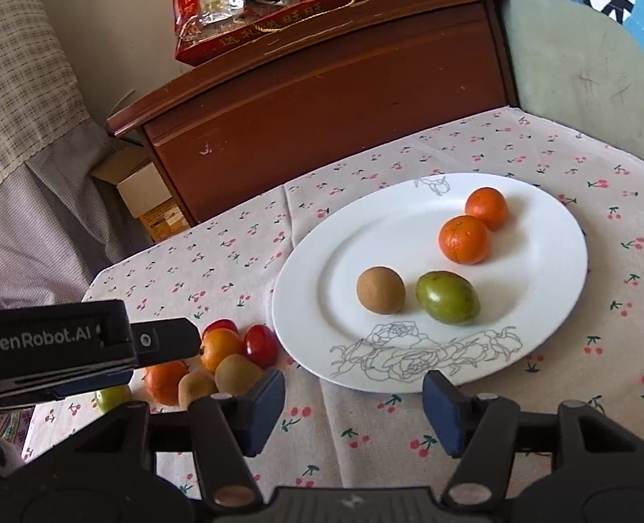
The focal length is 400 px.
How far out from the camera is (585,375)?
151mm

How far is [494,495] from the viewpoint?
0.052 m

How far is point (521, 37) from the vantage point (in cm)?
36.2

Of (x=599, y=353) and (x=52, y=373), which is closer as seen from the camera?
(x=52, y=373)

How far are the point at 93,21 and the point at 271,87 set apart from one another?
62.3cm

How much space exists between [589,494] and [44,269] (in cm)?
71.3

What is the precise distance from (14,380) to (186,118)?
409 millimetres

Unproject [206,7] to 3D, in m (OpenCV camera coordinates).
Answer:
(-0.193, -0.410, 0.533)

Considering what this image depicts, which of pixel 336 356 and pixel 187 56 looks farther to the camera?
pixel 187 56

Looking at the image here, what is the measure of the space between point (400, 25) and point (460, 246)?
29.6cm

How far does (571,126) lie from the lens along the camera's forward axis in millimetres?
339

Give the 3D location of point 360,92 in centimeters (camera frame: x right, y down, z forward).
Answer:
(4.1, -19.3, 42.6)

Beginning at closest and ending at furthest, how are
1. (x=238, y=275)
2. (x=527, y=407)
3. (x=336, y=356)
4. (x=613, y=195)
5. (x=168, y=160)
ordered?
(x=527, y=407)
(x=336, y=356)
(x=613, y=195)
(x=238, y=275)
(x=168, y=160)

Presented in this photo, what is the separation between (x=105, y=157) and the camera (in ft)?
2.198

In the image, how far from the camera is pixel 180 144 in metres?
0.451

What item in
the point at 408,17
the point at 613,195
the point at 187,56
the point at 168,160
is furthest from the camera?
the point at 187,56

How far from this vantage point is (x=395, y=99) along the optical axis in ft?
1.417

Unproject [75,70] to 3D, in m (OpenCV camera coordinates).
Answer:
(-0.571, -0.442, 0.715)

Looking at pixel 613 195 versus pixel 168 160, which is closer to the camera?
pixel 613 195

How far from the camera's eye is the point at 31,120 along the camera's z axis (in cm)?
49.7

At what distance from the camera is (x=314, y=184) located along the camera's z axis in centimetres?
42.2

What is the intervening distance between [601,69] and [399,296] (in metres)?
0.269

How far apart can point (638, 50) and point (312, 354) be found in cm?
31.0
